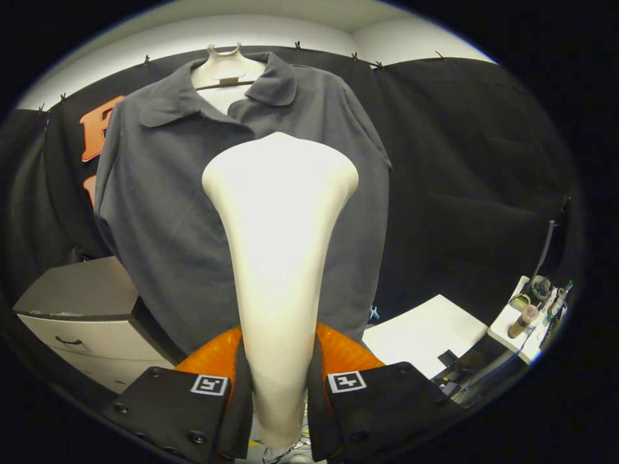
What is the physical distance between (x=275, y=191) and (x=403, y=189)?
118.7 cm

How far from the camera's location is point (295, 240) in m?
0.102

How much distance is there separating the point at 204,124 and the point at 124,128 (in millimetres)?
127

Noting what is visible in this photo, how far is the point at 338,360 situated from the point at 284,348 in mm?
29

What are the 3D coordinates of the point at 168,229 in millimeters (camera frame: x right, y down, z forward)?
(-180, -4, 223)

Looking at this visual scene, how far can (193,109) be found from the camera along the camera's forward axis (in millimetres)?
190

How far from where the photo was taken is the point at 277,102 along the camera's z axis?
0.241 meters

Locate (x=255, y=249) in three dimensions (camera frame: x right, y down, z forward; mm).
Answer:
(-26, 10, 99)

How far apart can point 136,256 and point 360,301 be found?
397mm

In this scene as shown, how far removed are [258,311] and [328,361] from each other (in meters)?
0.048

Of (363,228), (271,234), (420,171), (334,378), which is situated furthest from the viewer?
(420,171)

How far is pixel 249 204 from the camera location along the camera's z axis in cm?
10.1

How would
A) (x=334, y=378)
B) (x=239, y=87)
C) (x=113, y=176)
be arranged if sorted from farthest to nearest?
(x=239, y=87)
(x=113, y=176)
(x=334, y=378)

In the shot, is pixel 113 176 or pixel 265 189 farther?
pixel 113 176

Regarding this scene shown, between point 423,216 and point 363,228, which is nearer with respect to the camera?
point 363,228

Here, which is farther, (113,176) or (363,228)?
(363,228)

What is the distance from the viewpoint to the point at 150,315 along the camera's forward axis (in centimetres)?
25.4

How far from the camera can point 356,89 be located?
0.905 metres

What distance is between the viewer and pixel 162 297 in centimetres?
23.1

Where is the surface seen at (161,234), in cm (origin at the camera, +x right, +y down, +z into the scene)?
(-19.1, 0.3, 22.0)

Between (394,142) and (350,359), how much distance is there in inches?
50.33

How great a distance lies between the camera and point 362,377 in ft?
0.207

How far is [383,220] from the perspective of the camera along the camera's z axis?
341 millimetres
